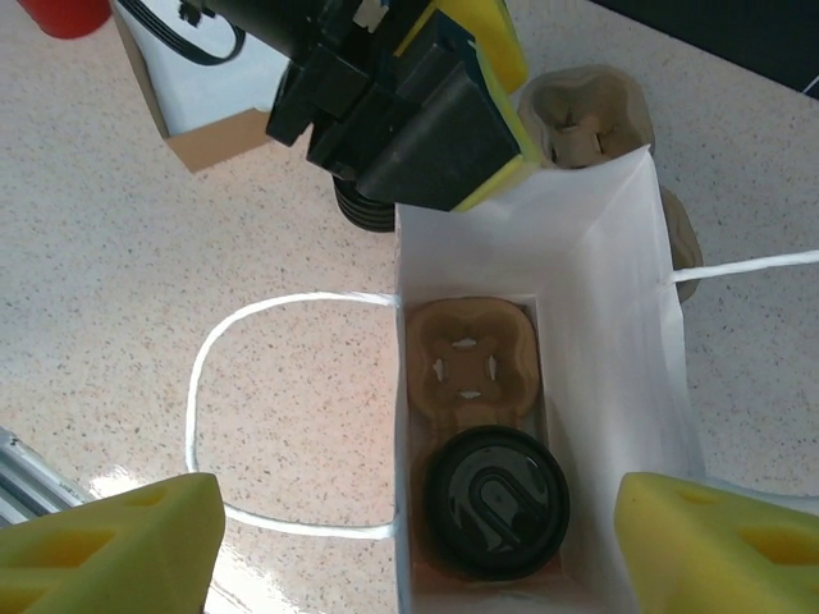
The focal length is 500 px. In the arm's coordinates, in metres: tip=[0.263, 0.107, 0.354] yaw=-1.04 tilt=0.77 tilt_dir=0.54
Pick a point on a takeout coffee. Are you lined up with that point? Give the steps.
Takeout coffee: at (497, 499)
Spot straight below the gripper: (421, 479)
Error right in the image ≈ 0.045 m
Error up in the image ≈ -0.012 m
Image right, in the arm's axes = (cos(yaw), sin(yaw)) = (cos(-1.04), sin(-1.04)) = (0.506, -0.862)
Image up, in the arm's axes = (-sin(yaw), cos(yaw)) = (0.862, 0.506)
Move = error right · image right + error up · image up = 0.045 · (0.506, -0.862) + (-0.012) · (0.862, 0.506) = (0.012, -0.045) m
Target = tip + move = (0.263, 0.107) + (0.012, -0.045) = (0.275, 0.062) m
Distance to move = √(0.012² + (-0.045)²) = 0.047 m
Lined up (within 0.02 m)? 0.047 ≥ 0.02, so no
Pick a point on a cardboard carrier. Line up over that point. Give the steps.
Cardboard carrier: at (467, 348)
Spot straight below the gripper: (421, 479)
Error right in the image ≈ 0.043 m
Error up in the image ≈ 0.108 m
Image right, in the arm's axes = (cos(yaw), sin(yaw)) = (cos(-1.04), sin(-1.04)) = (0.506, -0.862)
Image up, in the arm's axes = (-sin(yaw), cos(yaw)) = (0.862, 0.506)
Move = error right · image right + error up · image up = 0.043 · (0.506, -0.862) + 0.108 · (0.862, 0.506) = (0.115, 0.018) m
Target = tip + move = (0.263, 0.107) + (0.115, 0.018) = (0.378, 0.125) m
Distance to move = √(0.115² + 0.018²) = 0.116 m
Lined up to begin with (within 0.02 m)? 0.116 ≥ 0.02, so no
